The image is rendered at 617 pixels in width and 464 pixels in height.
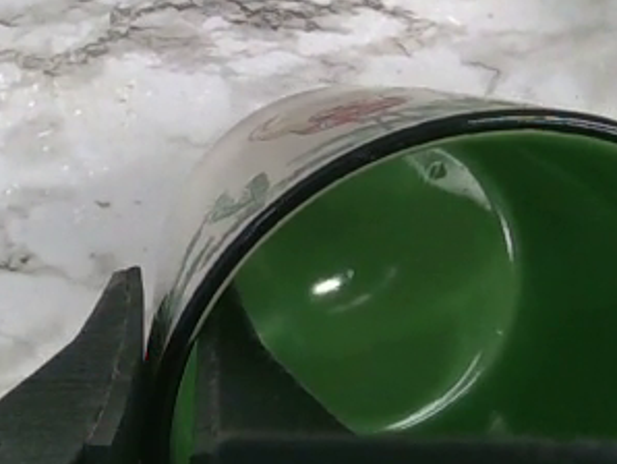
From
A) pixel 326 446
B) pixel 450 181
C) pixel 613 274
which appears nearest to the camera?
pixel 326 446

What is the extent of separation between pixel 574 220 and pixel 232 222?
0.285 feet

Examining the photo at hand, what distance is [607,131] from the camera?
0.117 meters

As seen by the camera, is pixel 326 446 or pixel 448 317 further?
pixel 448 317

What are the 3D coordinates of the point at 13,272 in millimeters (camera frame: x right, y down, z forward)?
(-126, 17, 338)

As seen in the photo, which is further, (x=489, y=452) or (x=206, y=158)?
(x=206, y=158)

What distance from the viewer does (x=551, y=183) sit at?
171mm

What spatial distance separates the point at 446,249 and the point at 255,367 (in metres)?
0.103

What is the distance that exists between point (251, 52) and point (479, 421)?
0.205 m

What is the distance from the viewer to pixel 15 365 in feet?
1.128

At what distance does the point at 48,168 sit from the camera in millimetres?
335

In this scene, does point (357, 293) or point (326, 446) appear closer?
point (326, 446)

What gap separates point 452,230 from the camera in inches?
7.58

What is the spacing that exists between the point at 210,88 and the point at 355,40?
6.7cm

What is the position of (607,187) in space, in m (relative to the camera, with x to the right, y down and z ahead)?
(0.053, -0.008, 0.152)

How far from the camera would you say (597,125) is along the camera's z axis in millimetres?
116

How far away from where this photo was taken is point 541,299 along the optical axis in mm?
189

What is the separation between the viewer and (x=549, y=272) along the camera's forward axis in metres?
0.186

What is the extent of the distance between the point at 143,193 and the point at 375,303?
17.8 cm

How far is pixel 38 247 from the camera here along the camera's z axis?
1.111ft

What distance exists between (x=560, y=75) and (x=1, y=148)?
0.249 m

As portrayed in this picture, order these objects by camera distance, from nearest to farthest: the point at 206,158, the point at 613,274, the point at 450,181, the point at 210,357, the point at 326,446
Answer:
1. the point at 326,446
2. the point at 210,357
3. the point at 613,274
4. the point at 450,181
5. the point at 206,158

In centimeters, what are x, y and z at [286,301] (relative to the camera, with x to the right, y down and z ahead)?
(-0.5, 1.6, 18.9)
